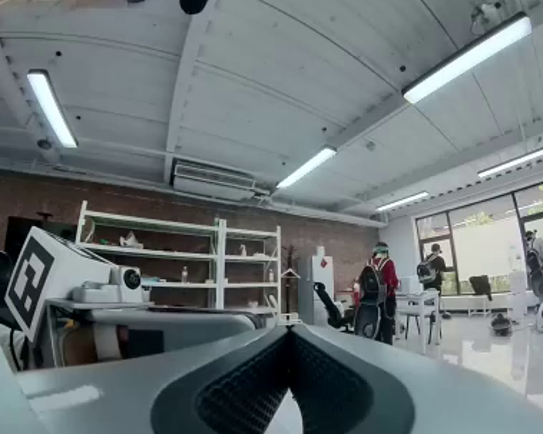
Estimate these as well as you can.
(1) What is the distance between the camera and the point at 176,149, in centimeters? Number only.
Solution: 302.7
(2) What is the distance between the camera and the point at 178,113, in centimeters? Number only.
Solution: 209.9
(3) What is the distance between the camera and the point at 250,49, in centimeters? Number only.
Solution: 157.1
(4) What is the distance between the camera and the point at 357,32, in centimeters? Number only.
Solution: 133.2
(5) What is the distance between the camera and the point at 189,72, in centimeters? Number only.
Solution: 163.3
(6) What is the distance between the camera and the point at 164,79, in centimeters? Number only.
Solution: 183.3
